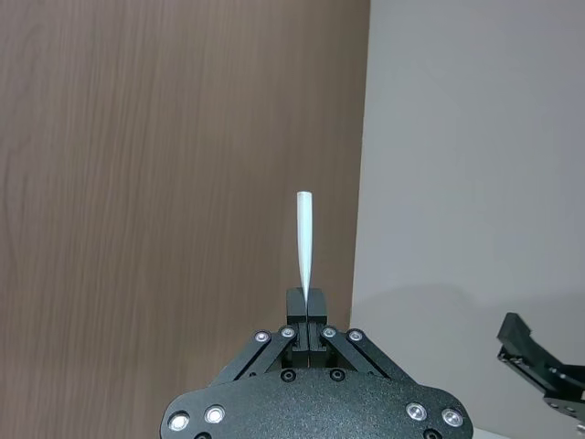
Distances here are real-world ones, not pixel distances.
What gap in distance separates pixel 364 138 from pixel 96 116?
0.62 metres

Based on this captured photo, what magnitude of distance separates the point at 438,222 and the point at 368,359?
0.64 meters

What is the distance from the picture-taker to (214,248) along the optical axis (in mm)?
419

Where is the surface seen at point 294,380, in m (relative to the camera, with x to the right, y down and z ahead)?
(0.001, 0.056, 0.126)

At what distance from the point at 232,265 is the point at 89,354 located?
0.626 feet

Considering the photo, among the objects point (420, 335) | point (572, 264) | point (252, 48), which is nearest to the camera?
point (252, 48)

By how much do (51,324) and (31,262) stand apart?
0.162ft

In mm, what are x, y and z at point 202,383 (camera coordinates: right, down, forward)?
(-101, 185, 407)

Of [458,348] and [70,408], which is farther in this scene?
[458,348]

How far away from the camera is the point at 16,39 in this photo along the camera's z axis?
24.1 cm

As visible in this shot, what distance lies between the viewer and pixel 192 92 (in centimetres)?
37.9

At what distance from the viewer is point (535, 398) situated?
63.3cm

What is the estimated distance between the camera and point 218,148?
41.9 cm

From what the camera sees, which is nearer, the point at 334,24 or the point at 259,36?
the point at 259,36

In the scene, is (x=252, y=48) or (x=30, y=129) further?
(x=252, y=48)

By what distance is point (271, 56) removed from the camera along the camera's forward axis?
50.5cm

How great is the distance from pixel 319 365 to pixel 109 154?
249 mm

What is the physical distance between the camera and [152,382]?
346 mm

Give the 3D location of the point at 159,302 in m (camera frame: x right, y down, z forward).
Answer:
(-0.129, 0.079, 0.351)

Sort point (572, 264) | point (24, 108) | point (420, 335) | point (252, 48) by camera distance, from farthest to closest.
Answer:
1. point (420, 335)
2. point (572, 264)
3. point (252, 48)
4. point (24, 108)

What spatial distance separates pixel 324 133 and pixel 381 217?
23.7 centimetres

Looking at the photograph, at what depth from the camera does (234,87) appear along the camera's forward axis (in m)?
0.44

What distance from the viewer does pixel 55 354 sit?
267 mm
